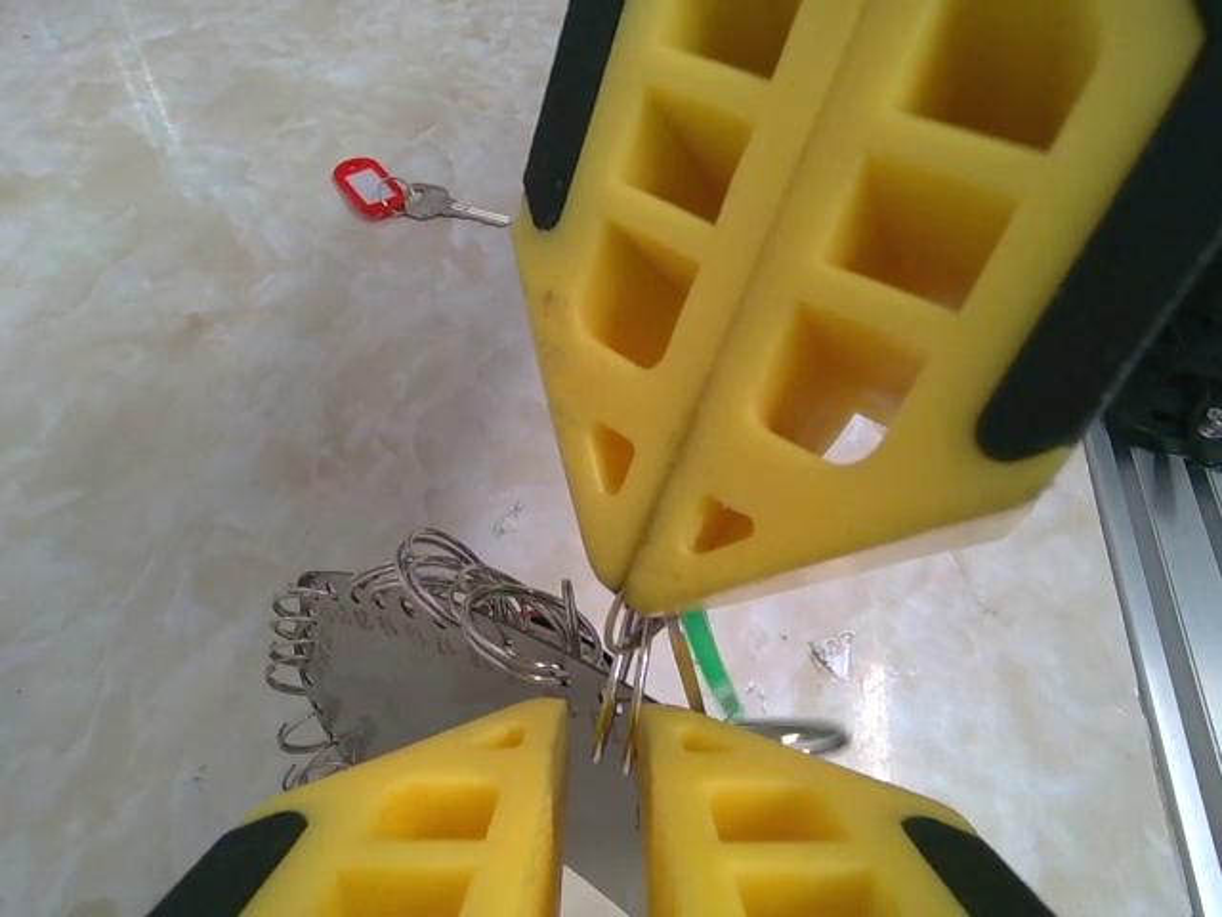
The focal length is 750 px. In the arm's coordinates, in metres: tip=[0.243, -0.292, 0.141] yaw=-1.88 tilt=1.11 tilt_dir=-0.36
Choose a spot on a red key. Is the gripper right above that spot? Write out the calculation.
Red key: pixel (373, 188)
Where the gripper would land: (604, 739)
Offset right in the image ≈ -0.098 m
Offset up in the image ≈ 0.287 m
Image right, in the arm's axes = (cos(yaw), sin(yaw)) = (cos(-1.88), sin(-1.88)) = (-0.304, -0.953)
Image up, in the arm's axes = (-sin(yaw), cos(yaw)) = (0.953, -0.304)
Move = offset right · image right + offset up · image up = -0.098 · (-0.304, -0.953) + 0.287 · (0.953, -0.304) = (0.303, 0.006) m
New position = tip + move = (0.243, -0.292) + (0.303, 0.006) = (0.546, -0.286) m
Distance to move = √(0.303² + 0.006²) = 0.303 m
Lined up (within 0.02 m)? 0.303 ≥ 0.02, so no
